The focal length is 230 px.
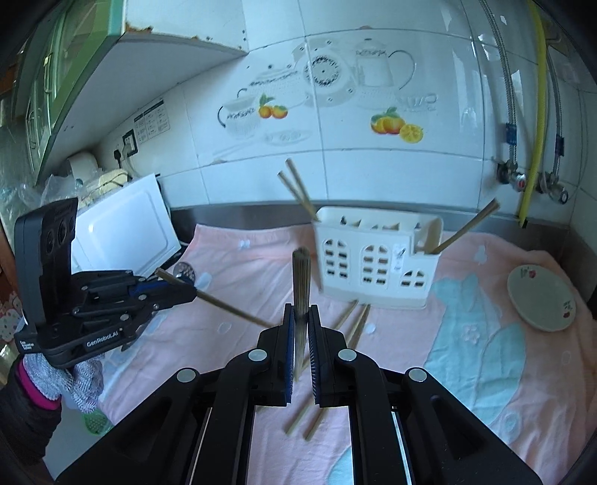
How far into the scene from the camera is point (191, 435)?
47mm

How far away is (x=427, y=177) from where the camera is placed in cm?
37.9

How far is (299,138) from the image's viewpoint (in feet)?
1.394

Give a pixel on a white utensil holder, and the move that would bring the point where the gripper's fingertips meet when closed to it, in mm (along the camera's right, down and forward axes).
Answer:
[377, 261], offset (114, -26, 189)

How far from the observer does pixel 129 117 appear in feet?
1.657

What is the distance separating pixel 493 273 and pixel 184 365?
23.94 inches

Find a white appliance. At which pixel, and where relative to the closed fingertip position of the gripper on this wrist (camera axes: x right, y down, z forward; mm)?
(124, 223), offset (-420, -109, 306)

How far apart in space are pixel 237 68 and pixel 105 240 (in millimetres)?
485

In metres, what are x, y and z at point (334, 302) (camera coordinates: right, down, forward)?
(0.064, 0.083, 0.387)

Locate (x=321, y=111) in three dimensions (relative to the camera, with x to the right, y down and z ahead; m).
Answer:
(0.046, -0.273, 0.378)

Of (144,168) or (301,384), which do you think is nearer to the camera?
(301,384)

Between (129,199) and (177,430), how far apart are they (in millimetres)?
579

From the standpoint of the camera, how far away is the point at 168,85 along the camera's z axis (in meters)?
0.389

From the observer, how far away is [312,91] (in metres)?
0.358

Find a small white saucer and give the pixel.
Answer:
[541, 298]

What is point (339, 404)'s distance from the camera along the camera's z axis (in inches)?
2.60

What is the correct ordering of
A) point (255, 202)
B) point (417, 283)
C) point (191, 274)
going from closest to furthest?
point (417, 283) < point (191, 274) < point (255, 202)

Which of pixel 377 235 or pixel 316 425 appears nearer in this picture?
pixel 316 425

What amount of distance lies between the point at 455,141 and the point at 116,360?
0.768 metres

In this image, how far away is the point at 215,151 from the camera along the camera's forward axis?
19.65 inches
